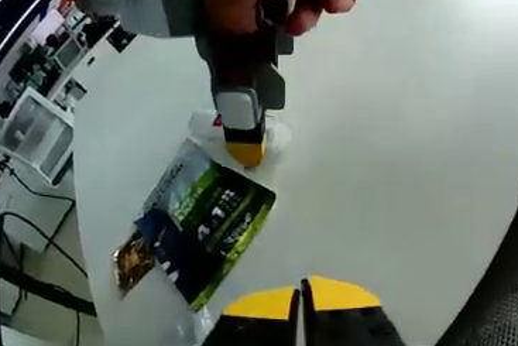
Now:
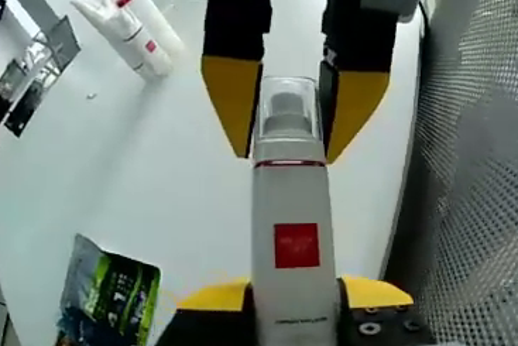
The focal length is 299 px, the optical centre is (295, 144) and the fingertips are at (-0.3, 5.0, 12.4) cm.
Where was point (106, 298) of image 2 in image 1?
[202, 210]
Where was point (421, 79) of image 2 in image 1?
out of view
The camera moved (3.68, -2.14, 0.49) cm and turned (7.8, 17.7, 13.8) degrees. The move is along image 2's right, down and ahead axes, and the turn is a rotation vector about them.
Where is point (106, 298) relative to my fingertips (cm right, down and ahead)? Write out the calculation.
In image 1: (202, 210)
Lens distortion: too large to triangulate
Depth ≈ 20.6 cm
Right of the camera ≈ -17.3 cm
Down from the camera ≈ 14.1 cm
From the fingertips = (right, down, depth) - fingertips = (-17.3, 14.1, 20.6) - (-0.3, 5.0, 12.4) = (-17.0, 9.1, 8.2) cm
Is that point where the fingertips would close? no
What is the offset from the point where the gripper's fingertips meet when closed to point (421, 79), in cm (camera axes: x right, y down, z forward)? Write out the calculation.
In image 1: out of view, so can't triangulate
Depth ≈ 23.0 cm
Right of the camera ≈ 10.6 cm
Down from the camera ≈ -5.4 cm
From the fingertips = (right, down, depth) - fingertips = (10.6, -5.4, 23.0) - (-0.3, 5.0, 12.4) = (10.9, -10.4, 10.6) cm
Is that point where the fingertips would close? no
